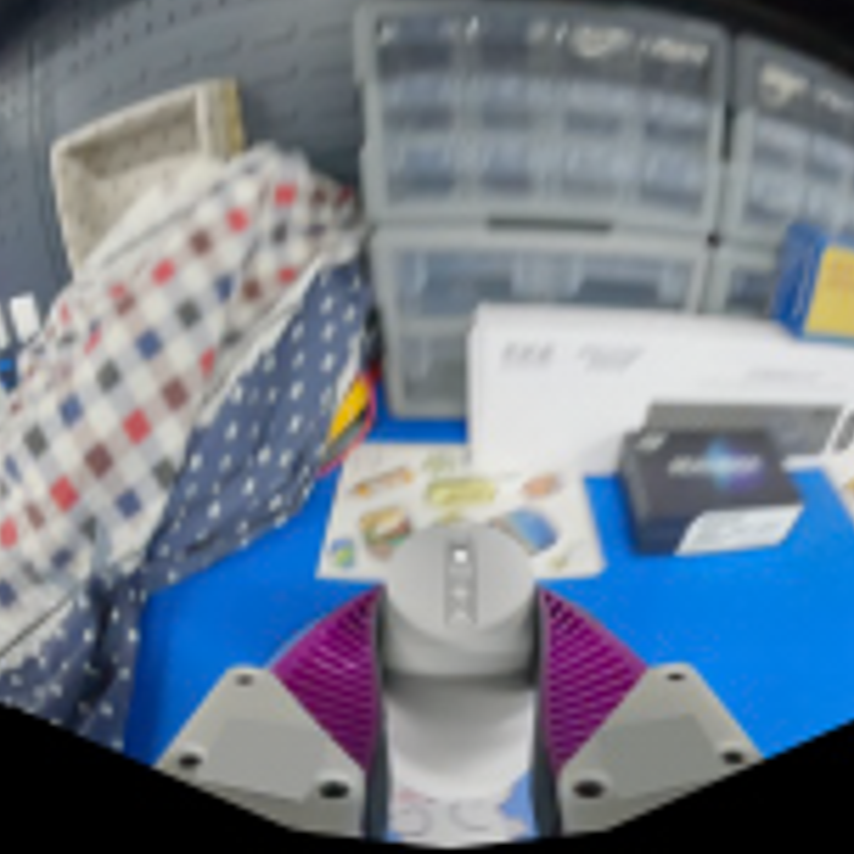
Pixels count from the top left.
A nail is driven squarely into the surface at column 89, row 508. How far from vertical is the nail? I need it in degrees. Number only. 89
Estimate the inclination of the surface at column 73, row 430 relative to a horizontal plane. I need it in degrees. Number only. 51
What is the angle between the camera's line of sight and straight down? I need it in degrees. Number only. 51
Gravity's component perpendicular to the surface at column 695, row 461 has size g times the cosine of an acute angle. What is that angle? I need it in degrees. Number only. 2
